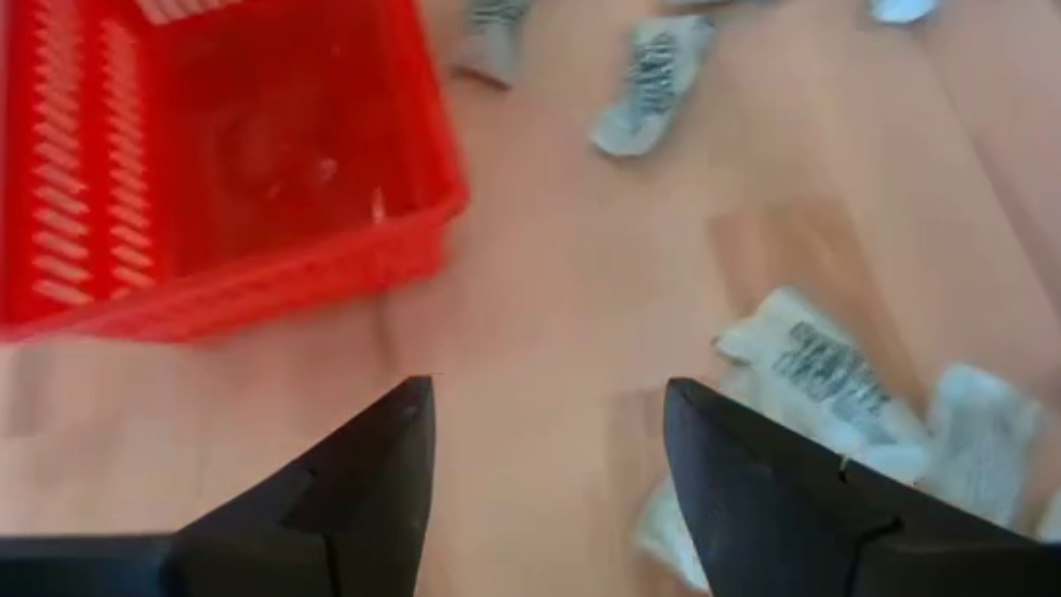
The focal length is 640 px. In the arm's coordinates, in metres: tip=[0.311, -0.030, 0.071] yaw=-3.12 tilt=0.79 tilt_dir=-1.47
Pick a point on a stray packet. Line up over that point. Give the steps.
Stray packet: pixel (670, 38)
Where the gripper would land: (554, 473)
Gap right in the image: about 0.045 m
Gap up in the image: about 0.138 m
Image right, in the arm's axes = (cos(yaw), sin(yaw)) = (cos(-3.12), sin(-3.12)) = (-1.000, -0.022)
Image up, in the arm's axes = (-sin(yaw), cos(yaw)) = (0.022, -1.000)
Move = gap right * image right + gap up * image up = 0.045 * (-1.000, -0.022) + 0.138 * (0.022, -1.000) = (-0.042, -0.139) m
New position = tip + move = (0.311, -0.030) + (-0.042, -0.139) = (0.269, -0.169) m
Distance to move = sqrt((-0.042)^2 + (-0.139)^2) = 0.145 m
Lined up already (within 0.02 m)? 0.145 >= 0.02, so no
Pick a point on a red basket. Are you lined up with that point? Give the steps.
Red basket: pixel (233, 188)
Where the gripper would land: (554, 473)
Gap right in the image: about -0.101 m
Gap up in the image: about 0.092 m
Image right, in the arm's axes = (cos(yaw), sin(yaw)) = (cos(-3.12), sin(-3.12)) = (-1.000, -0.022)
Image up, in the arm's axes = (-sin(yaw), cos(yaw)) = (0.022, -1.000)
Move = gap right * image right + gap up * image up = -0.101 * (-1.000, -0.022) + 0.092 * (0.022, -1.000) = (0.103, -0.090) m
New position = tip + move = (0.311, -0.030) + (0.103, -0.090) = (0.414, -0.120) m
Distance to move = sqrt(0.103^2 + (-0.090)^2) = 0.137 m
Lined up (within 0.02 m)? 0.137 >= 0.02, so no
